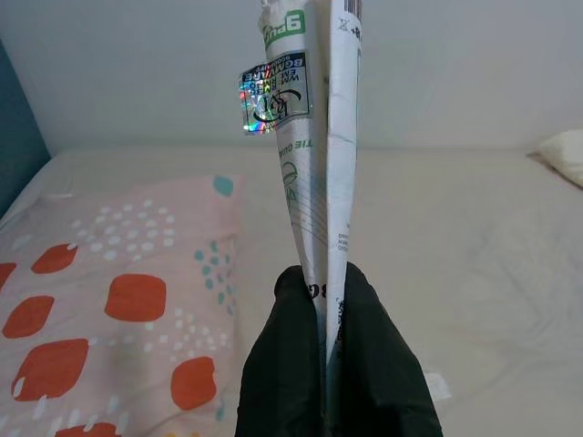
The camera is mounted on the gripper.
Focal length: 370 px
From this vantage point, how far off is the flattened white wrapper at [314, 182] in centimeters? Roughly is fine.
9cm
Need to know the nearer one: pixel [484, 249] or pixel [75, 248].
Pixel [75, 248]
Check whether the distance from the camera to pixel [339, 23] exceeds 19cm.
No
Pixel [570, 153] — depth in centimeters? Roughly is fine.
91cm
does pixel [46, 123] exceed 50cm in distance from the camera
Yes
Which sits closer to the camera, pixel [154, 189] or pixel [343, 195], in this frame?
Pixel [343, 195]
